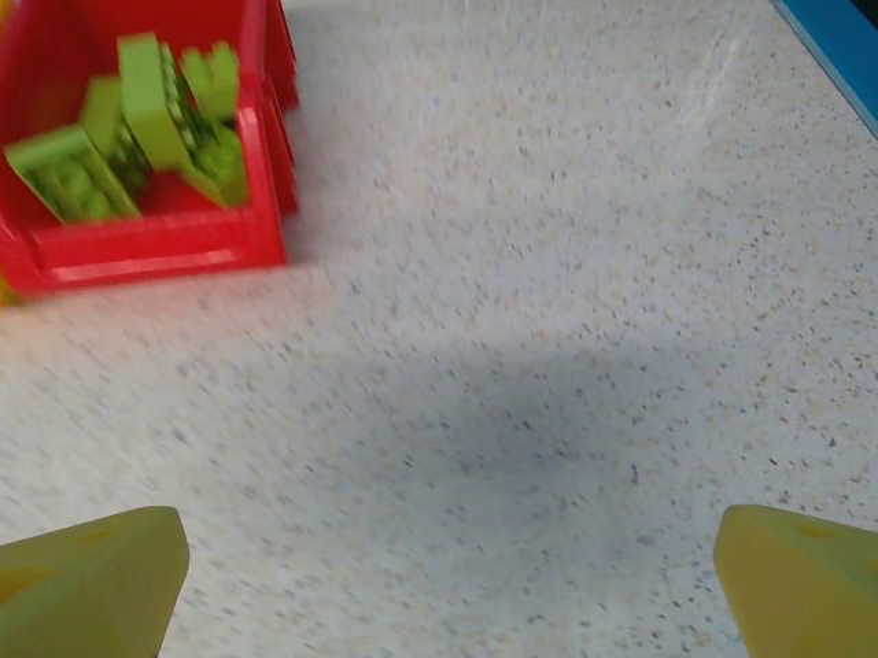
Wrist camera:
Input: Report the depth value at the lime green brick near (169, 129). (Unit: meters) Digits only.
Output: 0.256
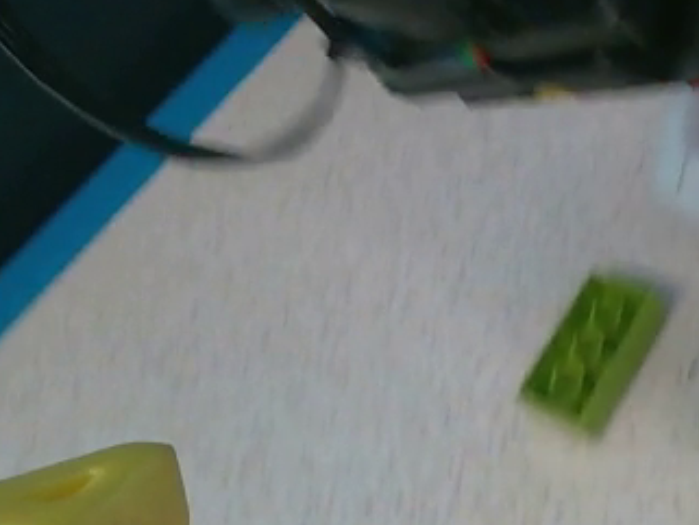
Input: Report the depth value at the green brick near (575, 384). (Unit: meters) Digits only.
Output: 0.341
